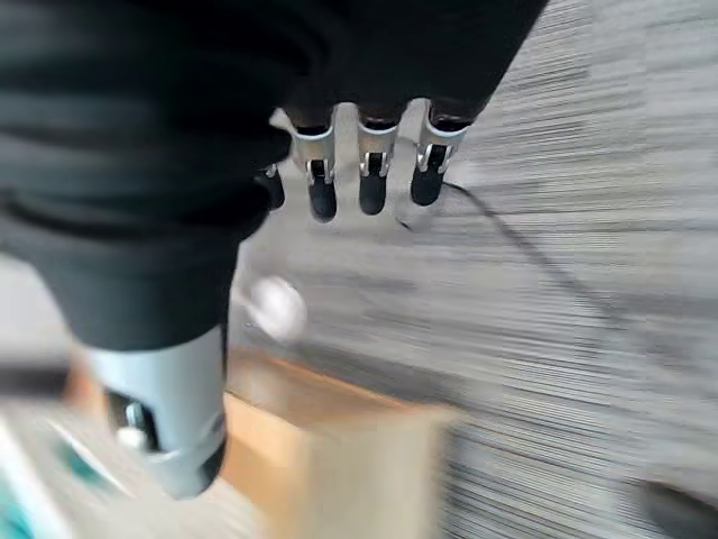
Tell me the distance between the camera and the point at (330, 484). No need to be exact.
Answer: 27 centimetres
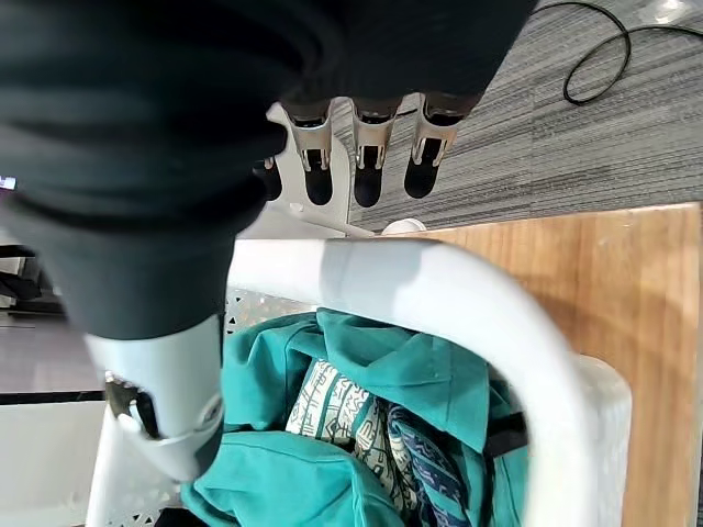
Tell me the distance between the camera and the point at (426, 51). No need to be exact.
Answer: 7 centimetres
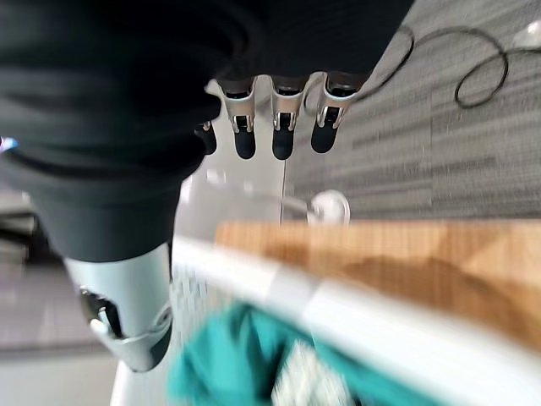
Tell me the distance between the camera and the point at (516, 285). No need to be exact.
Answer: 14 centimetres
